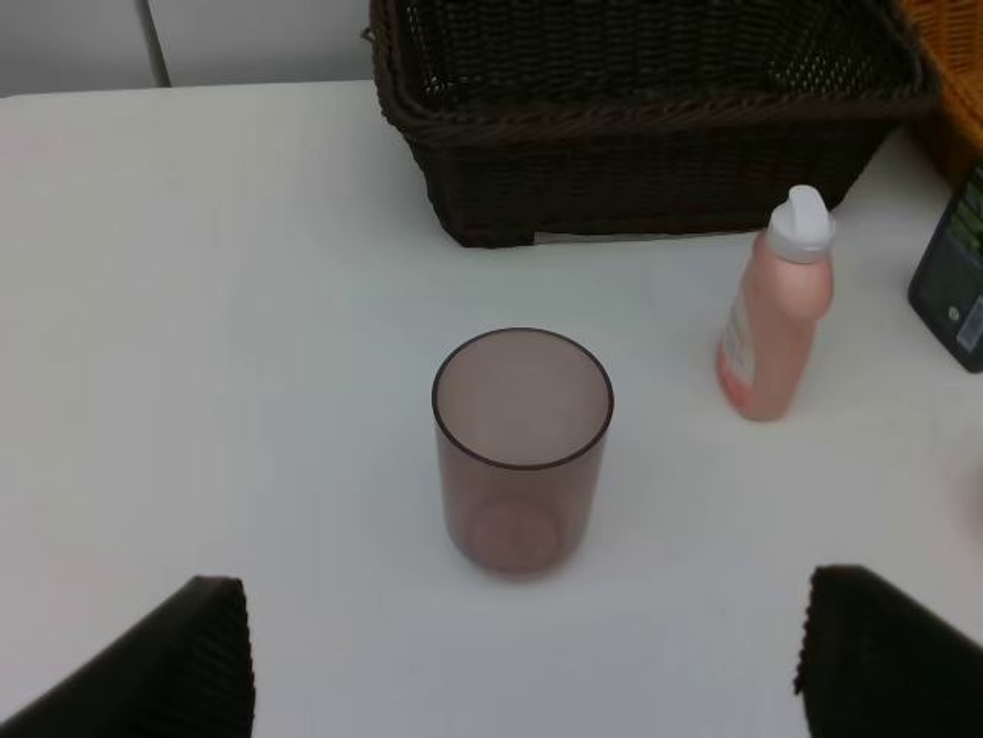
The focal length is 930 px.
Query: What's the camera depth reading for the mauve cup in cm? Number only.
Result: 40.0
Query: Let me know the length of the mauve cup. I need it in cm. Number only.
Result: 10.5
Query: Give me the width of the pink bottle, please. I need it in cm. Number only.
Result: 3.9
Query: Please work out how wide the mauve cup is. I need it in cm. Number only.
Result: 6.1
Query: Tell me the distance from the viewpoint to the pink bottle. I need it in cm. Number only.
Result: 41.3
